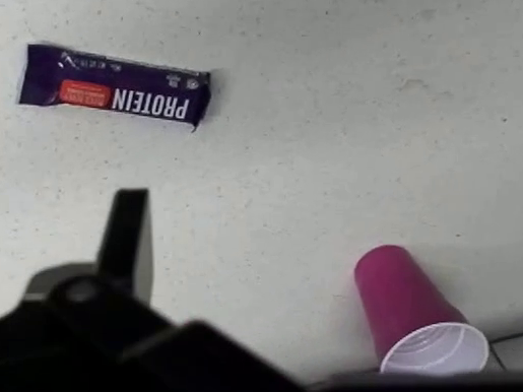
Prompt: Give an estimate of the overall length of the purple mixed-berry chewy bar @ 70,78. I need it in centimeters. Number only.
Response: 14

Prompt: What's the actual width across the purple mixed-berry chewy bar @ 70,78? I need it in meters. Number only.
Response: 0.04

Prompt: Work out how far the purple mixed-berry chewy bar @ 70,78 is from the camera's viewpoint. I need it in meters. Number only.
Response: 0.54

